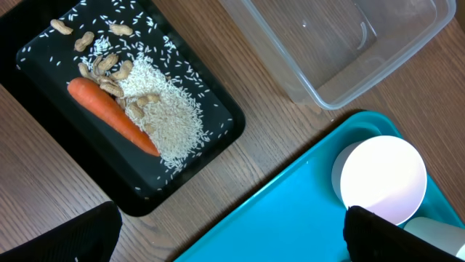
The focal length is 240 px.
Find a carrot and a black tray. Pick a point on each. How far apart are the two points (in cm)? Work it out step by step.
Carrot: pixel (91, 97), depth ≈ 27.9 cm
Black tray: pixel (123, 169), depth ≈ 31.1 cm
Difference across the image ≈ 9.5 cm
Depth difference = 31.1 − 27.9 = 3.2 cm
Distance = √(difference across the image² + depth difference²) = √(9.5² + 3.2²) = 10.0 cm
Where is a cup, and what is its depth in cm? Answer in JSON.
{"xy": [378, 174], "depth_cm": 33.3}
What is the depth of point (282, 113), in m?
0.332
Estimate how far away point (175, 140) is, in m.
0.309
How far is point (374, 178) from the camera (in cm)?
33.3
